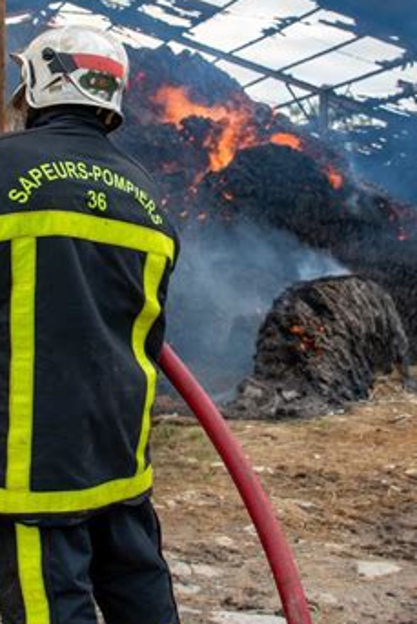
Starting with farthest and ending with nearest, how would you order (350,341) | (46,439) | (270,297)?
1. (270,297)
2. (350,341)
3. (46,439)

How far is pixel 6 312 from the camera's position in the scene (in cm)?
191

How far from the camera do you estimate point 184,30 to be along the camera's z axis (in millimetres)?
15952

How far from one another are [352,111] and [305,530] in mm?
15645

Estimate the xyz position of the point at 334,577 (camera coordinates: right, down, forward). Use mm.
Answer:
(473, 999, 3419)

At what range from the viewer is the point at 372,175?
749 inches

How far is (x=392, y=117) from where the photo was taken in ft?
60.3

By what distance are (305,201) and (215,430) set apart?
11499 millimetres

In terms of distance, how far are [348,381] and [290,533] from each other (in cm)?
440

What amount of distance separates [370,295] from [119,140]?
476cm

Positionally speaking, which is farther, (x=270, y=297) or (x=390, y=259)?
(x=390, y=259)

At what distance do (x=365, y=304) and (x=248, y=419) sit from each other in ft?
7.65

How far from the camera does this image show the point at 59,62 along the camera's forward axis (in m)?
2.08

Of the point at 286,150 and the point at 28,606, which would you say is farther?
the point at 286,150

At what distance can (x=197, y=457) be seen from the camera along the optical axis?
18.1 ft

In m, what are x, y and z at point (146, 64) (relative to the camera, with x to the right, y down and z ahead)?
(-1.04, -4.19, 13.71)

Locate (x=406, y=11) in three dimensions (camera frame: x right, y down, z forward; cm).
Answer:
(321, -483, 1313)

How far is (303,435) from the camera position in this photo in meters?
6.58

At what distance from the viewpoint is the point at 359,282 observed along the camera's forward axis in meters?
9.31

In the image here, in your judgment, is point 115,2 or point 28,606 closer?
point 28,606

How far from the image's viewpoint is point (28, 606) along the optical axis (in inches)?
74.4

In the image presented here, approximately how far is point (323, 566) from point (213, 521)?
28.1 inches

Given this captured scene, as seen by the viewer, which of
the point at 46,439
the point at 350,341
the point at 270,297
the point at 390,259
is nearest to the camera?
the point at 46,439
